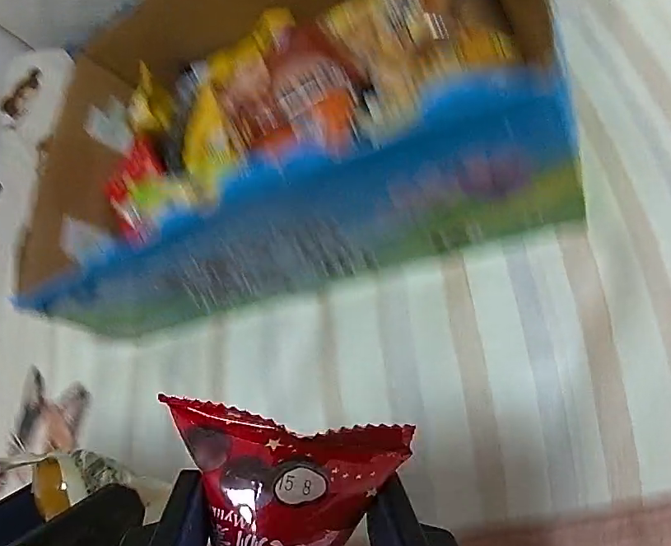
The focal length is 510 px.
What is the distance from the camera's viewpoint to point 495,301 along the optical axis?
27.1cm

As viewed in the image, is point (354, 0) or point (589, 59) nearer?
point (589, 59)

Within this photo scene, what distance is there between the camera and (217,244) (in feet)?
0.85

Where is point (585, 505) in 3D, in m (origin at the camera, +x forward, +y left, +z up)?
(0.211, -0.126, -0.106)

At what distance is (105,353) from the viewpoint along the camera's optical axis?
1.420 feet

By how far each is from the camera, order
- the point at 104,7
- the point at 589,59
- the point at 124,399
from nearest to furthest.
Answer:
the point at 589,59, the point at 124,399, the point at 104,7

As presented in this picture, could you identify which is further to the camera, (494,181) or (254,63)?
(254,63)

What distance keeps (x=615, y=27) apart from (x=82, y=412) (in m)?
0.54

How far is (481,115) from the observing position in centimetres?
17.5

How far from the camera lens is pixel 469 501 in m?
0.24

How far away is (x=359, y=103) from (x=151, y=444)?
0.952 feet

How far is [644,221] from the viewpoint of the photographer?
24.0 cm

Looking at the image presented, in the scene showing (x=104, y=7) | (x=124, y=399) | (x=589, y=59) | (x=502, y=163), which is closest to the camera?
(x=502, y=163)

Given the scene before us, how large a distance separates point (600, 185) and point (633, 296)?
64 millimetres

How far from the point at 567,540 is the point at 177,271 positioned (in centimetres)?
25.6

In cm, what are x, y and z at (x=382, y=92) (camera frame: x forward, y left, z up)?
(30.2, -3.0, 11.1)

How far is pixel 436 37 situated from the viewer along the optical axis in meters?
0.30

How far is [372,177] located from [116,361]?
31.5cm

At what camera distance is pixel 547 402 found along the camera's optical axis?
23.6 centimetres

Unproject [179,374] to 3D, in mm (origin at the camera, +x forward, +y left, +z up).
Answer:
(372, 118, -75)

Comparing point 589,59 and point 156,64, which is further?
point 156,64

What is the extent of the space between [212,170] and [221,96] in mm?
65

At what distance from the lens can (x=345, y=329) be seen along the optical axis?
0.31 metres
